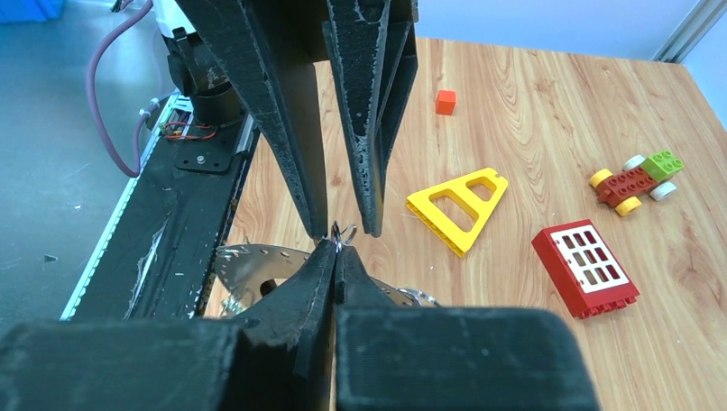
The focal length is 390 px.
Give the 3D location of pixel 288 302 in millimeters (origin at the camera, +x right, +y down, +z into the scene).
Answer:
(-17, 22, 89)

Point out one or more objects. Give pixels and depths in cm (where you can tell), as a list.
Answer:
- yellow triangular block (456, 203): 49.3 cm
- red window brick (588, 266)
- small orange block (445, 101): 57.1 cm
- small toy car (638, 176): 50.7 cm

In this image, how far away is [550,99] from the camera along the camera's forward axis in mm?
627

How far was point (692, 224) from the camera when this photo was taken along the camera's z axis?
0.51 metres

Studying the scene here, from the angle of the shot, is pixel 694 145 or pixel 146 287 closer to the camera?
pixel 146 287

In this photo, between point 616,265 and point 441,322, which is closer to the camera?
point 441,322

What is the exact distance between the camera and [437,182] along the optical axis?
0.51 meters

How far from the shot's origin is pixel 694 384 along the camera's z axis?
1.291 ft

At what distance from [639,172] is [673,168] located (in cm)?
3.6

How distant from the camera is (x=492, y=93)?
624 mm

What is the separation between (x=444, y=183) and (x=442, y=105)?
0.481 feet

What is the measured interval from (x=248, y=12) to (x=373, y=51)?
0.119 feet

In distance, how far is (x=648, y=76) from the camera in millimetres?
682

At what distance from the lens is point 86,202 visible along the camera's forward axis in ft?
1.48

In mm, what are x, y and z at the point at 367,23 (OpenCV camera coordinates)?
(1, -50, 106)

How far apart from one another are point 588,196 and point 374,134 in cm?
49.0

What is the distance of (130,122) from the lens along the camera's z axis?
529 mm
